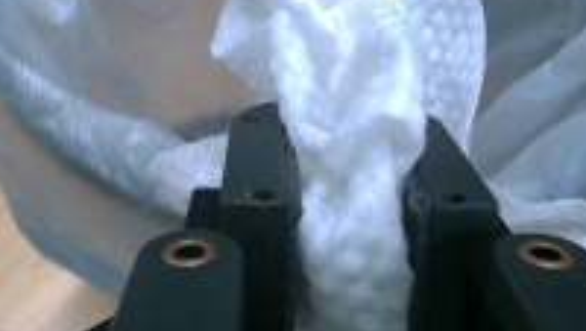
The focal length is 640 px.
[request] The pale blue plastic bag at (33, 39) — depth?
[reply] 18.7 cm, roughly.
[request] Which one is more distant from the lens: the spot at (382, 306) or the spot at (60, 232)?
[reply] I'd go with the spot at (60, 232).
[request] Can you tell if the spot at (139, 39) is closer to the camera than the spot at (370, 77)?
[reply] no
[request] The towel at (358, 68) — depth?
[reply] Its depth is about 10.8 cm.
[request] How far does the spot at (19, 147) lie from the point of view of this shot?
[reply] It's about 16.6 cm away.
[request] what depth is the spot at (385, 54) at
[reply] 10.6 cm from the camera.
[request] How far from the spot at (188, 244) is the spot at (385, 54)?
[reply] Around 4.8 cm.
